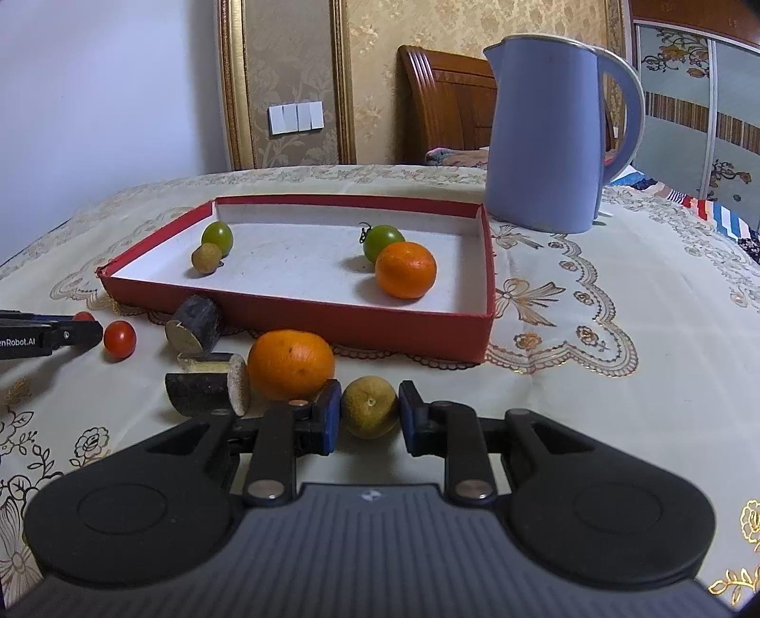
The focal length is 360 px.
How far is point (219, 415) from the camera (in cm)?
8.8
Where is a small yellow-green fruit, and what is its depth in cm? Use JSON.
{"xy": [369, 405], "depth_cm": 12.9}
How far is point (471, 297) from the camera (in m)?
0.245
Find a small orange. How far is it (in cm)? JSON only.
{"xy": [405, 270], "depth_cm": 23.4}
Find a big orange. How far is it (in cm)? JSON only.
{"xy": [291, 365], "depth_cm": 13.7}
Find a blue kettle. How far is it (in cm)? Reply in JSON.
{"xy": [546, 133], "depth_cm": 31.9}
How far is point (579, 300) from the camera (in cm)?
23.9
